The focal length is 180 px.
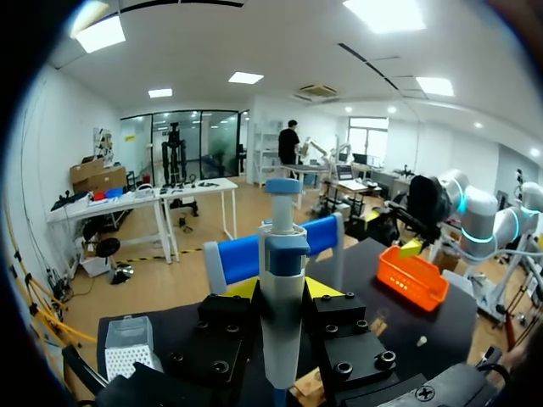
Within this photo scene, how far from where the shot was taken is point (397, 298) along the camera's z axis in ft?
1.523

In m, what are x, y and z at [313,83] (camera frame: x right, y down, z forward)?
(0.690, -2.706, 3.035)

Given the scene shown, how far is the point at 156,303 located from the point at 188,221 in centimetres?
166.7

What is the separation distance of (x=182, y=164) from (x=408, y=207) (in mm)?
3120

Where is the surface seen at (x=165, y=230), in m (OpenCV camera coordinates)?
(-1.234, 0.192, 1.636)

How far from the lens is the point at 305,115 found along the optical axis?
491.6cm

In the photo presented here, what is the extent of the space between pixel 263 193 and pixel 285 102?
276.7 cm

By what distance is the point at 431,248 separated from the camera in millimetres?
1816

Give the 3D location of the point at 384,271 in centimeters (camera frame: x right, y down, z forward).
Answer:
(36.5, 20.9, 53.3)

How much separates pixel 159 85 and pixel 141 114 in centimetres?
185.9

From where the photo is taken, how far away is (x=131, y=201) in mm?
1217

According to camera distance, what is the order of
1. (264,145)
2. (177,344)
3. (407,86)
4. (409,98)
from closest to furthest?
(177,344) < (407,86) < (409,98) < (264,145)

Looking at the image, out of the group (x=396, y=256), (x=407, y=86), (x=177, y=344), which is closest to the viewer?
(x=177, y=344)

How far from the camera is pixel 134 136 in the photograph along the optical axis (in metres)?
3.645

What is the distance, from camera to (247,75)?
2688 mm

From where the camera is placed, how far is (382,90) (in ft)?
8.501

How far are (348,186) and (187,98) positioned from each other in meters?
4.837

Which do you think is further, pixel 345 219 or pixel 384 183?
pixel 384 183

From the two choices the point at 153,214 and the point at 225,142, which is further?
the point at 225,142

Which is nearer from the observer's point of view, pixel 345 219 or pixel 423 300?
pixel 423 300

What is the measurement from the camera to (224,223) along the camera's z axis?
233.2 cm

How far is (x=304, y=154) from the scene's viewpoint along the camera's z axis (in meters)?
2.959

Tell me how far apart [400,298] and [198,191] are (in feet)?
5.491
